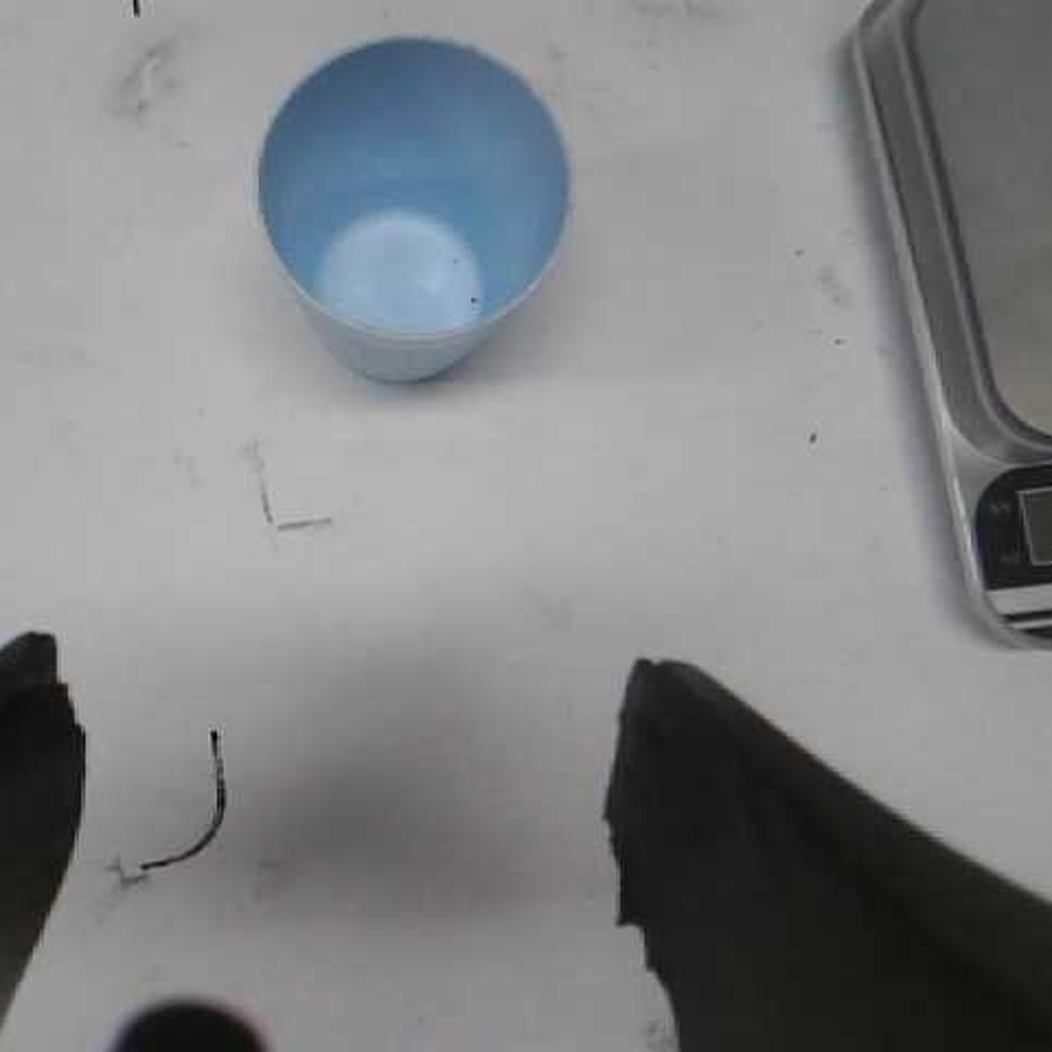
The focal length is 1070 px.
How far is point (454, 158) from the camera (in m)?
0.303
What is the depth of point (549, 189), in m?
0.274
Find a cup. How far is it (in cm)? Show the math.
Position in the image: (413, 163)
Edges: (285, 275), (552, 119)
Size in the image = √((552 − 285)² + (275 − 119)²) = 309 px
True size ≈ 8.9 cm
Distance from the camera = focal length × true size / size in the image = 1070 × 8.9 / 309 = 30.8 cm
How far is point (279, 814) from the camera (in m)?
0.308
